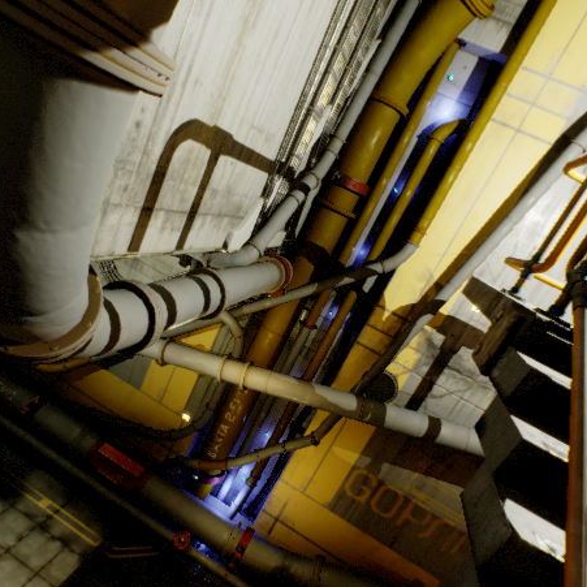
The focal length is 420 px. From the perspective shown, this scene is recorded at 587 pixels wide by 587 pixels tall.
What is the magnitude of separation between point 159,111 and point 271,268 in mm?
3919

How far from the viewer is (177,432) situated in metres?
10.4

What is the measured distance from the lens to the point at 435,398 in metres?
8.94

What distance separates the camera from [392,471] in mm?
9383

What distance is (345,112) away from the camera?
759 cm

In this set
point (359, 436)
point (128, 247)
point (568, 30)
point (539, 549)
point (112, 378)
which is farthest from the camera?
point (112, 378)

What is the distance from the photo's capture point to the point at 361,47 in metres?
6.80

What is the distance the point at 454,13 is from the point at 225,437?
978 centimetres

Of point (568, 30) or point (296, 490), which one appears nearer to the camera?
point (568, 30)

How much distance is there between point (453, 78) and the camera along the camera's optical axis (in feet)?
27.9

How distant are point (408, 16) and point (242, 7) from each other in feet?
17.2

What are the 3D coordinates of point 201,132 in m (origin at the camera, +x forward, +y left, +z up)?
(3.95, 0.88, 1.50)

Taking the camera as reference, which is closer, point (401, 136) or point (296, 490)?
point (401, 136)

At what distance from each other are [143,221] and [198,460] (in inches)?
306

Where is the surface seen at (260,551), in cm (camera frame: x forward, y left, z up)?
(929, 77, -596)

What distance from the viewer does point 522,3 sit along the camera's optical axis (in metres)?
7.70

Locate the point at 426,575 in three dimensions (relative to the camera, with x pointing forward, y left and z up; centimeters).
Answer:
(951, -306, -659)

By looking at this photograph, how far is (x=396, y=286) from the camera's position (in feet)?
29.0

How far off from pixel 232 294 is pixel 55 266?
3706 millimetres

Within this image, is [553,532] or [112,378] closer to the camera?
[553,532]

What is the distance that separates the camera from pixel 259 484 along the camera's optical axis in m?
10.8

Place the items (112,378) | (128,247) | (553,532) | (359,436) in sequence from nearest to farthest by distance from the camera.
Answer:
(553,532), (128,247), (359,436), (112,378)

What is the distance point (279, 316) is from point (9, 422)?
24.0 feet
